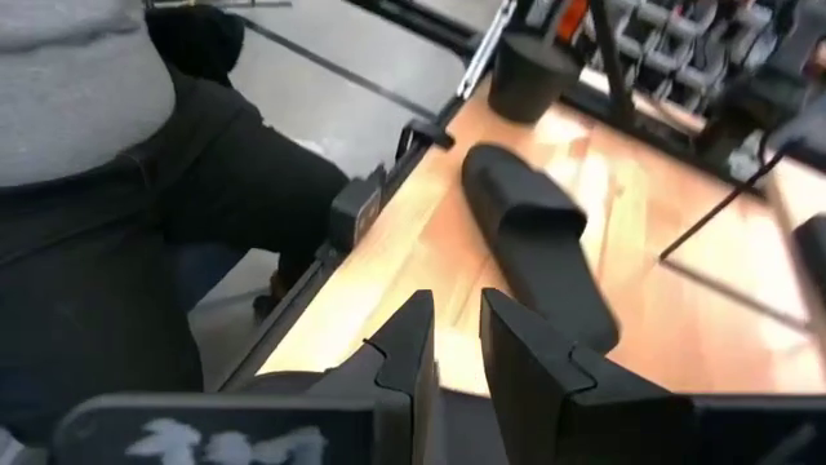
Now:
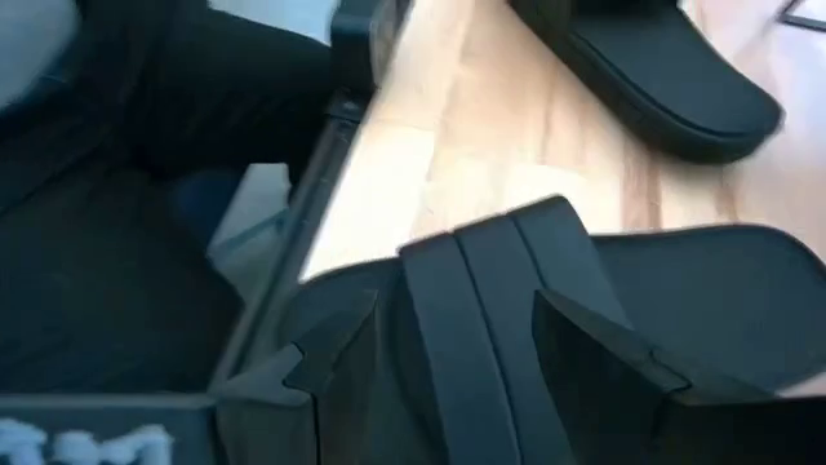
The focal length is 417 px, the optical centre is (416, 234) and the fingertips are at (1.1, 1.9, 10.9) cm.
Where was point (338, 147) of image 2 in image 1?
[314, 279]
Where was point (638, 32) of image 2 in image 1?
[544, 252]
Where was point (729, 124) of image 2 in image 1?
[582, 333]
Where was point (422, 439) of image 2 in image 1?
out of view
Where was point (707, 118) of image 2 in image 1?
[569, 325]
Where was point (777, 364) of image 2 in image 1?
out of view
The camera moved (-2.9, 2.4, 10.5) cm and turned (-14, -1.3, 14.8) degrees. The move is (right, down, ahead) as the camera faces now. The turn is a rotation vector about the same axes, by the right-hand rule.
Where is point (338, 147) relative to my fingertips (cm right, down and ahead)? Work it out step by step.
Same point in image 1: (314, 279)
Lens distortion: small
With the camera's turn undone = (314, 279) rotated by (14, 1.3, -14.8) degrees = (326, 201)
Disparity in y = 201 - 147 = 54 px
Pixels from centre = 201 - 234 = -33 px
Depth = (focal length · move down - pixels from centre · move ahead) / disparity = (417 · 2.4 - (-33) · 10.5) / 54 = (1000.8 - (-346.5)) / 54 = 1347.3 / 54 = 24.9 cm
Right of the camera = (x - centre x) · depth / focal length = (338 - 416) · 24.9 / 417 = -4.7 cm
Down from the camera = (y - centre y) · depth / focal length = (147 - 234) · 24.9 / 417 = -5.2 cm
Offset = (right, down, depth) - fingertips = (-4.7, -5.2, 24.9) - (1.1, 1.9, 10.9) = (-5.8, -7.1, 14.0) cm
Would the fingertips close on that exact spot? no
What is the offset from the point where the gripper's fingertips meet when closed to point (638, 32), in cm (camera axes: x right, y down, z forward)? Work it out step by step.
Same point in image 1: (544, 252)
Lens distortion: small
With the camera's turn undone = (544, 252) rotated by (14, 1.3, -14.8) degrees = (545, 114)
Disparity in x = 545 - 638 = -93 px
Pixels from centre = 545 - 416 = 129 px
Depth = (focal length · move right - pixels from centre · move ahead) / disparity = (417 · (-2.9) - 129 · 10.5) / (-93) = (-1209.3 - 1354.5) / (-93) = -2563.8 / (-93) = 27.6 cm
Right of the camera ≈ 14.9 cm
Down from the camera ≈ -13.4 cm
Offset = (right, down, depth) - fingertips = (14.9, -13.4, 27.6) - (1.1, 1.9, 10.9) = (13.8, -15.3, 16.7) cm
Would the fingertips close on that exact spot? no
